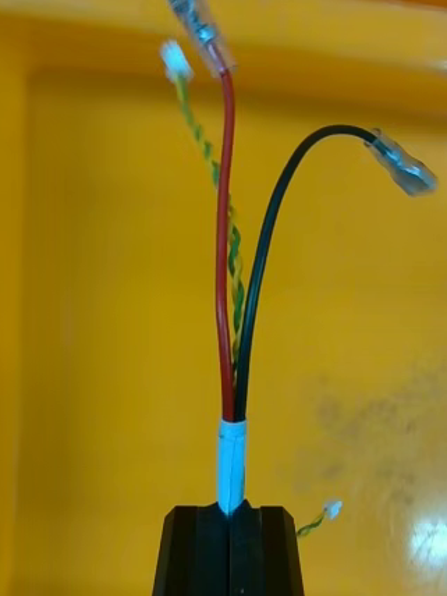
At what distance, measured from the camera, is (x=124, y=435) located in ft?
0.79

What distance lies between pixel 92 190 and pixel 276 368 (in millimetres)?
105

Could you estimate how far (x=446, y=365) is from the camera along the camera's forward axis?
0.23 metres

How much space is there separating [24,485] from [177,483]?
6.7 centimetres

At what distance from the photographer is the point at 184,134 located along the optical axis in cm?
20.8

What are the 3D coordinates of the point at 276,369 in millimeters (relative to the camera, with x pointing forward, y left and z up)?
(234, -22, -30)

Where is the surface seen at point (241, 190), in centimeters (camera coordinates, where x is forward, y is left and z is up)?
(21.4, -0.7, 4.3)

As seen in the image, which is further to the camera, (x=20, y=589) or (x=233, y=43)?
(x=20, y=589)

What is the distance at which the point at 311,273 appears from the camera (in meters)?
0.22

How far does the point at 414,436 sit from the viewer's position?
0.799 ft

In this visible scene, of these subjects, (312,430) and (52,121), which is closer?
(52,121)

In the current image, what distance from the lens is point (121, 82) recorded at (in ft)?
0.66

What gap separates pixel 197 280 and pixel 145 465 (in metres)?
0.09

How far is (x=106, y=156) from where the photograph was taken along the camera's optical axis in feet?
0.69

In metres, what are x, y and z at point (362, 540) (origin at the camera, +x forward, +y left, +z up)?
(0.257, -0.063, -0.110)

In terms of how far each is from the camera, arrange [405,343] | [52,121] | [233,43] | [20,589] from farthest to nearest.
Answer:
1. [20,589]
2. [405,343]
3. [52,121]
4. [233,43]

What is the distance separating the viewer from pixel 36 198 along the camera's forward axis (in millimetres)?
213

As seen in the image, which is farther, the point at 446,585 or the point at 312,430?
the point at 446,585

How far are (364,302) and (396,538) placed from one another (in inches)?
4.47

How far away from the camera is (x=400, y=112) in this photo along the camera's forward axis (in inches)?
8.05

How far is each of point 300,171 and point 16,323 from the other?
0.425 feet

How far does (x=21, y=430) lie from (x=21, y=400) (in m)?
0.01

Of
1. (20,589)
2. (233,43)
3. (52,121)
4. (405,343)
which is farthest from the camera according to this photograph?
(20,589)
